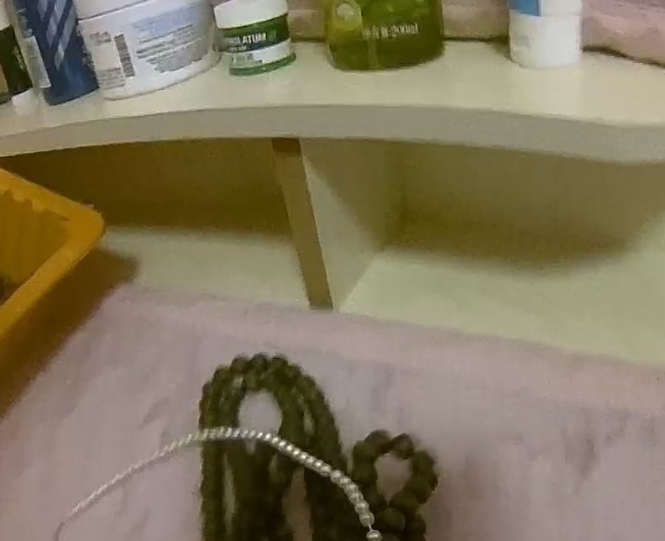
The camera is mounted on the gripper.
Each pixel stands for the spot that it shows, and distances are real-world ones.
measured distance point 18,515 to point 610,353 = 268 mm
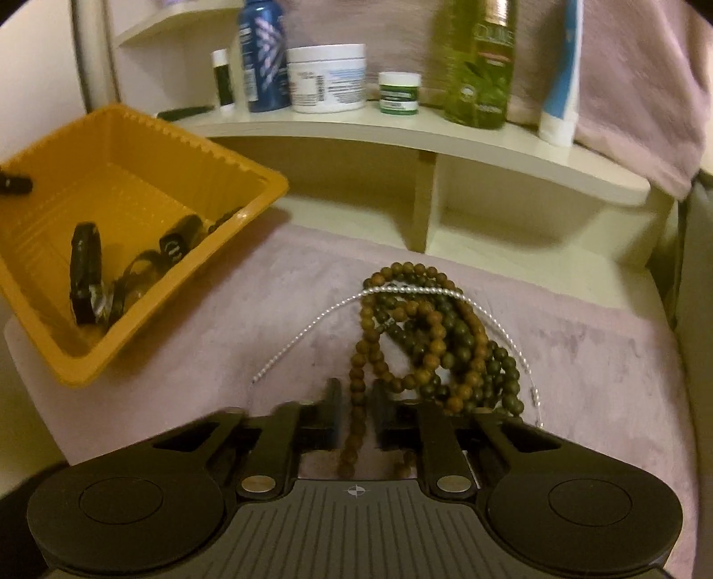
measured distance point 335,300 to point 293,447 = 175 mm
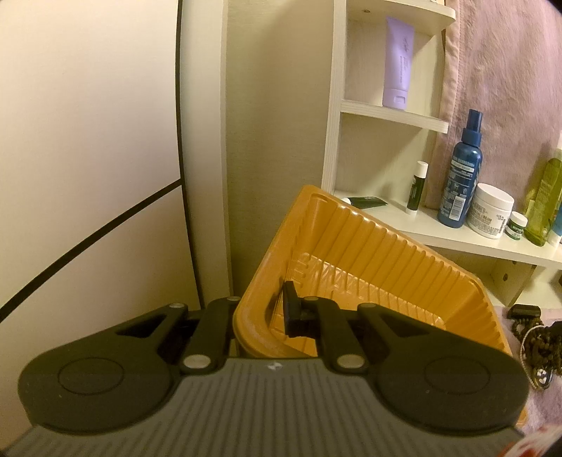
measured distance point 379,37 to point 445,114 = 148 mm
